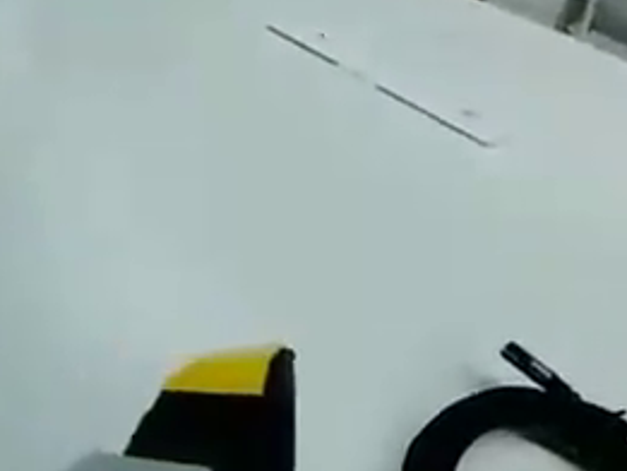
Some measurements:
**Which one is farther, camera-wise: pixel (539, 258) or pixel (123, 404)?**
Pixel (539, 258)

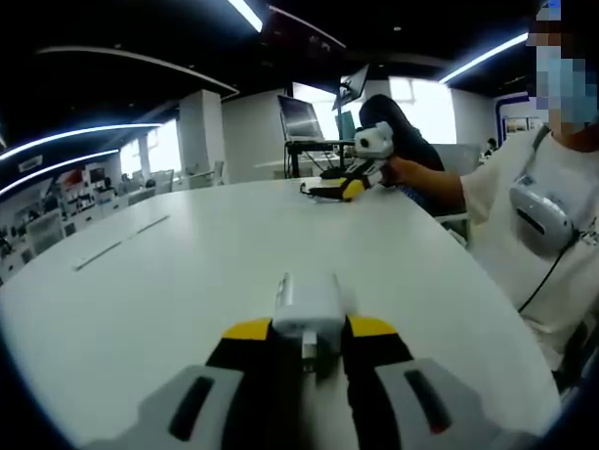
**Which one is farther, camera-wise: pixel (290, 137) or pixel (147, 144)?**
Pixel (147, 144)

